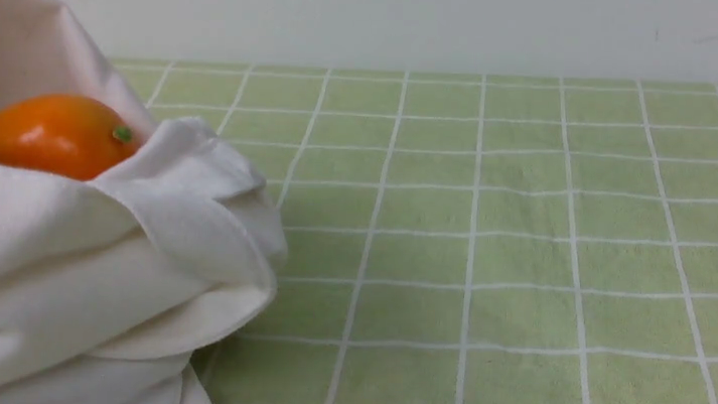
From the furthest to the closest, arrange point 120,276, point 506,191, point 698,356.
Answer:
point 506,191
point 698,356
point 120,276

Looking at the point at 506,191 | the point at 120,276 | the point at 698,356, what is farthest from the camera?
the point at 506,191

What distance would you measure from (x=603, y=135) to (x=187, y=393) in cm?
31.2

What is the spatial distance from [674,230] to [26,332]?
0.313 m

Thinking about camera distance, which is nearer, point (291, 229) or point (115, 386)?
point (115, 386)

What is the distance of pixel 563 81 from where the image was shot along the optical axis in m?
0.589

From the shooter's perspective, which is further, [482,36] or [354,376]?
[482,36]

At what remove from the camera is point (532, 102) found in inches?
22.22

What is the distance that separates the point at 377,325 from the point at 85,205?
0.177m

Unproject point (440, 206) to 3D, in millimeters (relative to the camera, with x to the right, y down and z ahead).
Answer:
(41, 2, 464)

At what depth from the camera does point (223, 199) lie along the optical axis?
0.297 metres

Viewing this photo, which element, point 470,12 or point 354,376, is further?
point 470,12

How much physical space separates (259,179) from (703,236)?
0.236 meters

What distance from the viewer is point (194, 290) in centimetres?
26.8

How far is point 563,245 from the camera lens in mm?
431

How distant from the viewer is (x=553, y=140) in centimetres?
52.2

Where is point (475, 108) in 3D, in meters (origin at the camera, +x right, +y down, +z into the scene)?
(0.071, -0.057, 0.558)

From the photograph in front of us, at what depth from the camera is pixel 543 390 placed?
1.145 feet

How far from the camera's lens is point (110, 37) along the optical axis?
63.4 cm

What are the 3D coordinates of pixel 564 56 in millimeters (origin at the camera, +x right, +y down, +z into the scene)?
(133, -95, 588)

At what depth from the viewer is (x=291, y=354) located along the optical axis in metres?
0.374

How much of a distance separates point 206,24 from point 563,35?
0.230 metres

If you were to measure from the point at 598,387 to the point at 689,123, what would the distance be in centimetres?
24.6
